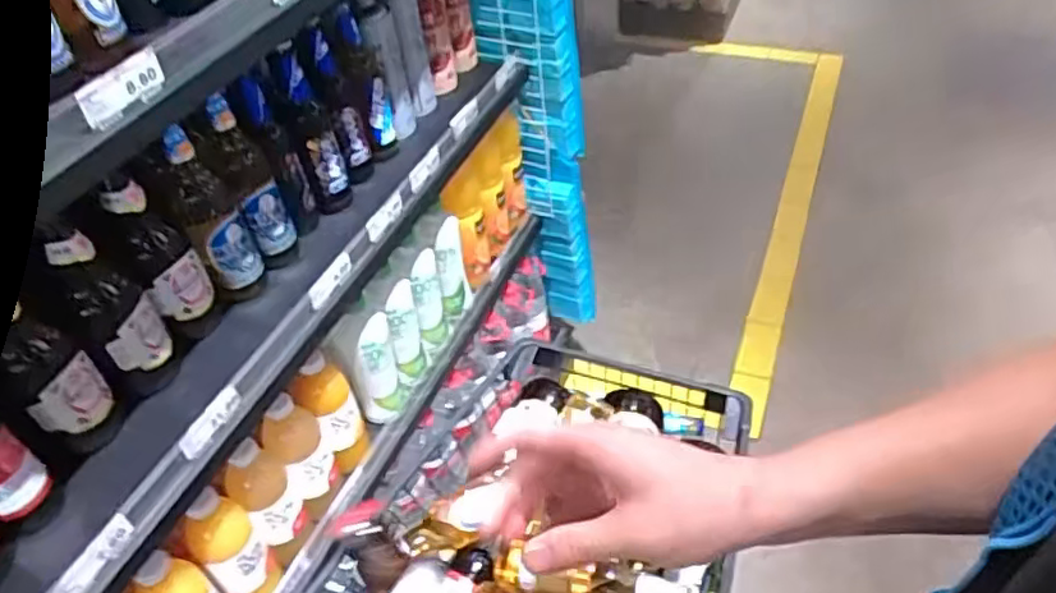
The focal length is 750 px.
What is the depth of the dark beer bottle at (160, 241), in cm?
90.4
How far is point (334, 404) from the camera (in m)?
1.112
